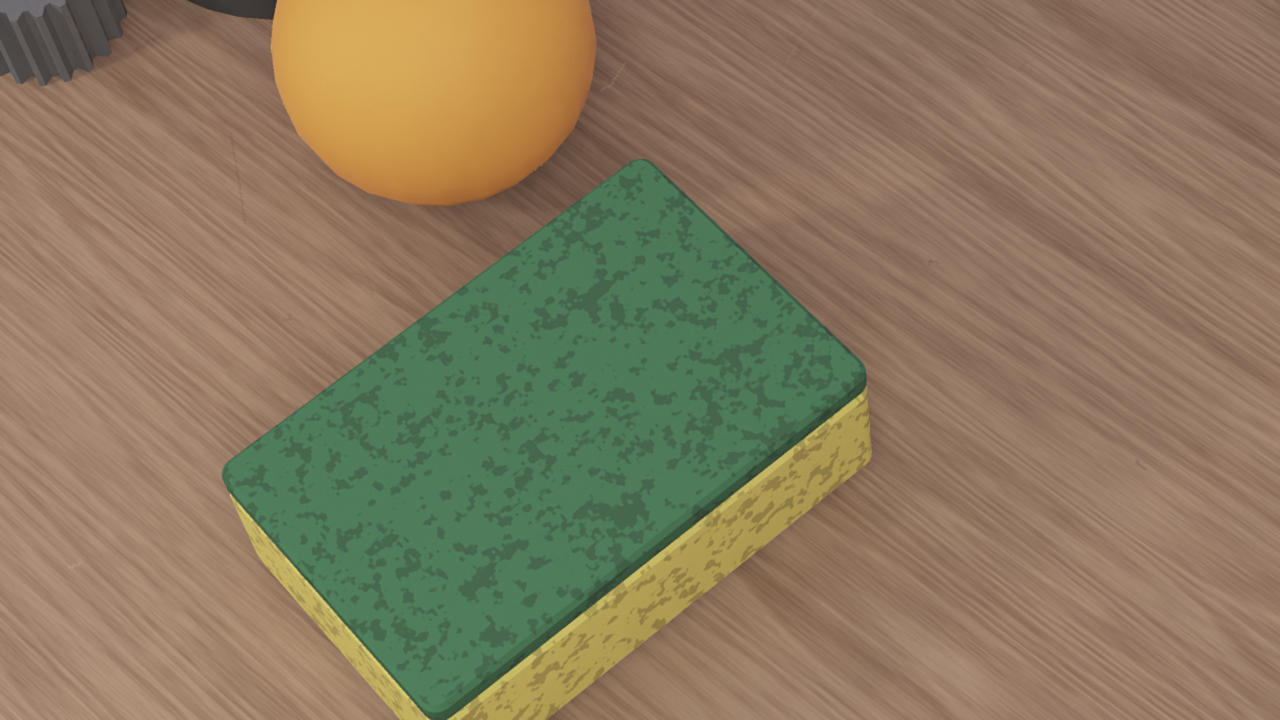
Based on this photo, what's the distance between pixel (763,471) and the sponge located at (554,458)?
4.0 cm
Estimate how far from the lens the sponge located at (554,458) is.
57.2 cm
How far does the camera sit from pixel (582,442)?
57.3 cm
